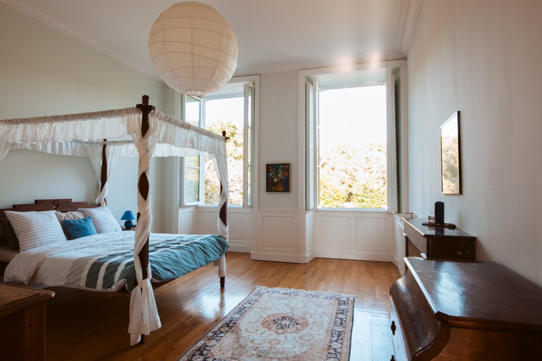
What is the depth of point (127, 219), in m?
4.922
